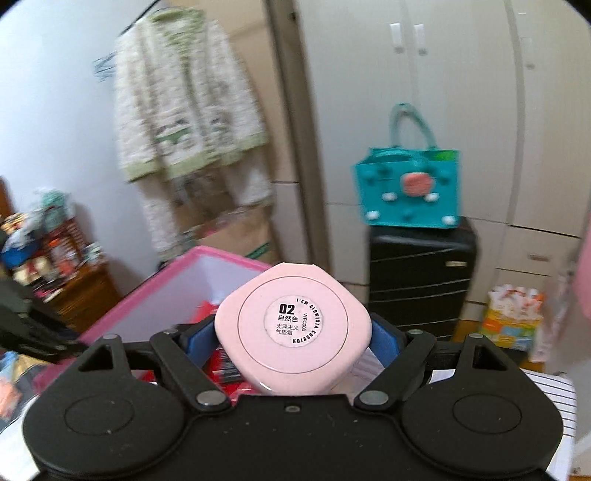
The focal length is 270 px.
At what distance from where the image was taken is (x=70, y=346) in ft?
0.682

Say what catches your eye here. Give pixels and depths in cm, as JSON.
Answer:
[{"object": "pink compact", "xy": [293, 329], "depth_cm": 12.1}, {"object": "pink box", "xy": [236, 261], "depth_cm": 32.6}]

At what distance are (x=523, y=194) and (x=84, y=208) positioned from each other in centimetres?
189.3

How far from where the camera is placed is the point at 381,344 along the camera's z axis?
11.1 centimetres

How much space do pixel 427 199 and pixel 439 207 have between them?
41 millimetres

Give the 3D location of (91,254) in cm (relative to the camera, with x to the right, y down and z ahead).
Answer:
(-87.9, -1.3, 97.9)

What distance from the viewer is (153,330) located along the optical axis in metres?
0.322

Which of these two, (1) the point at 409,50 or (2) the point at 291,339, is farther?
(1) the point at 409,50

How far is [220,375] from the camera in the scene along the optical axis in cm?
29.1

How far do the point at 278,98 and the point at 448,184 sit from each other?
748mm

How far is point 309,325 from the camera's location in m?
0.123

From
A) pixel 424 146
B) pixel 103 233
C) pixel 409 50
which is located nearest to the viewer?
pixel 409 50

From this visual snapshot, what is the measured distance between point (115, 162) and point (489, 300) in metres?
1.889

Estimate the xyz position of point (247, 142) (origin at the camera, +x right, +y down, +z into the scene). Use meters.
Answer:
(-0.169, -0.444, 0.993)

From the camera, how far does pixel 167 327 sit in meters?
0.341

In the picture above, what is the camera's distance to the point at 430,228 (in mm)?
749

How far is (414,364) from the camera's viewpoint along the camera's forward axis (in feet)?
0.233

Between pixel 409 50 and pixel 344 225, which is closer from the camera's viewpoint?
pixel 409 50
